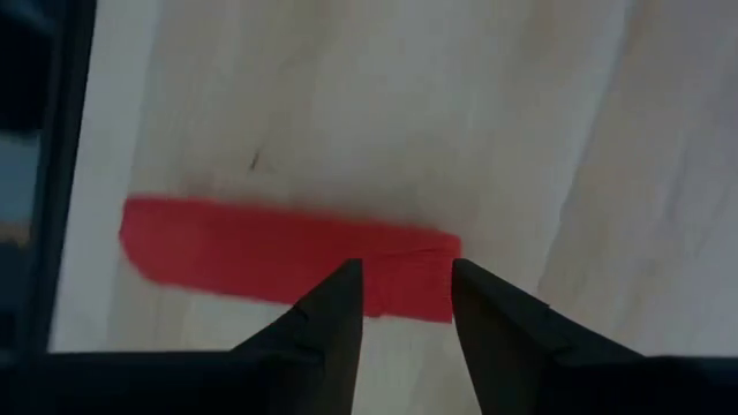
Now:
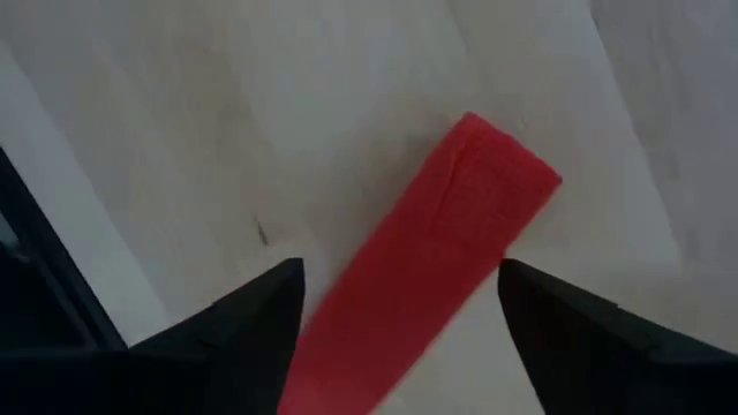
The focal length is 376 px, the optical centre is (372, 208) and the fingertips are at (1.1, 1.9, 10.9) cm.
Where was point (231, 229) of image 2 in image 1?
[236, 137]
